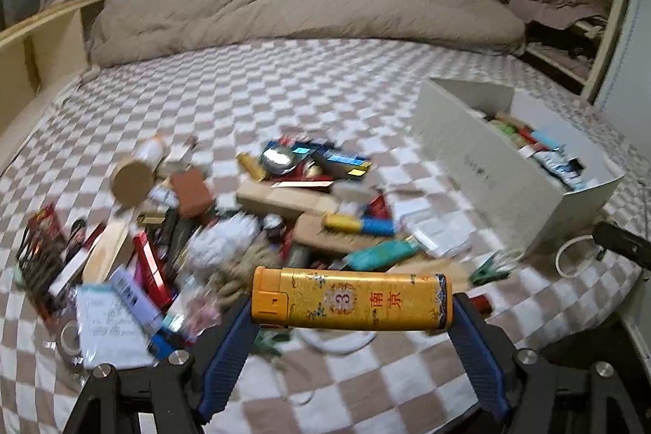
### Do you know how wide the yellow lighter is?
2.1 cm.

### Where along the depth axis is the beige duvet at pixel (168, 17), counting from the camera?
67.6 cm.

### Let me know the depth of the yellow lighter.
10.1 cm.

